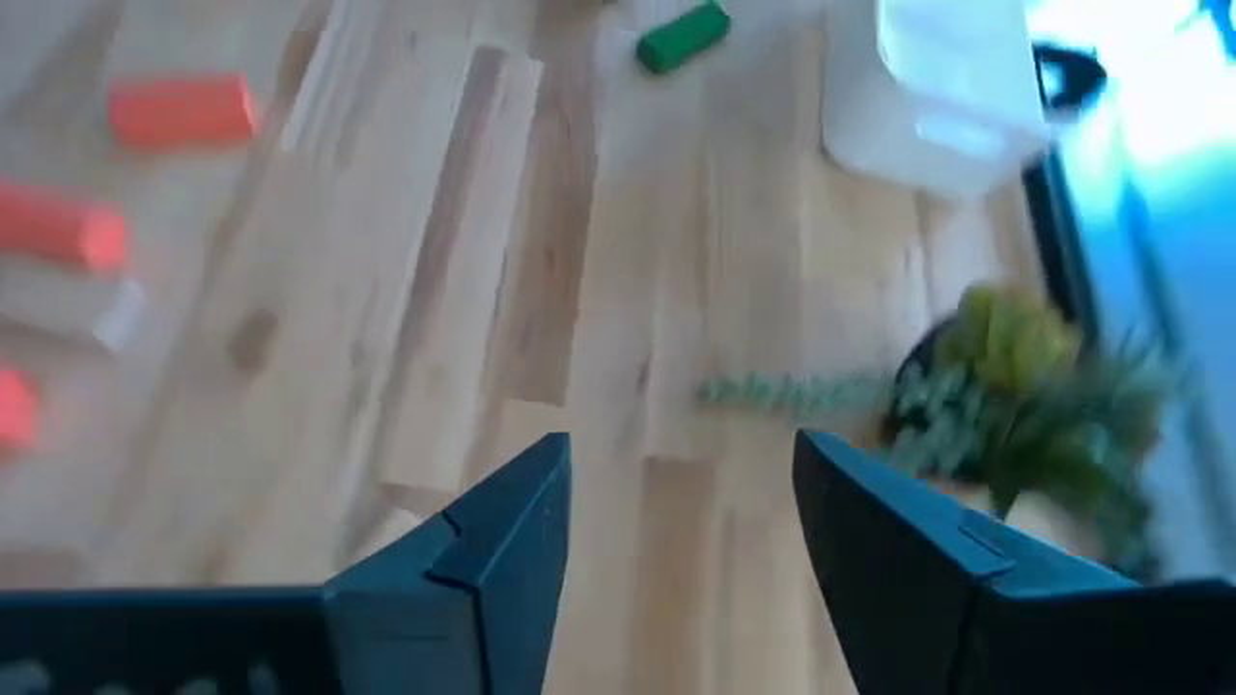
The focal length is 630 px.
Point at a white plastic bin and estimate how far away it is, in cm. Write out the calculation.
Position in the image: (933, 126)
Opposite edges: (823, 99), (1038, 99)
Size in pixels = 1038 - 823 = 215 px
Physical size ≈ 14.4 cm
Depth = focal length · physical size / size in pixels = 630 · 14.4 / 215 = 42.2 cm
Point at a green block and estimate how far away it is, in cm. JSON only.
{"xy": [667, 47], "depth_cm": 42.4}
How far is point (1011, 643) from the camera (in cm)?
5.4
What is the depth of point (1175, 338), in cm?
45.2
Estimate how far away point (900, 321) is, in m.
0.40
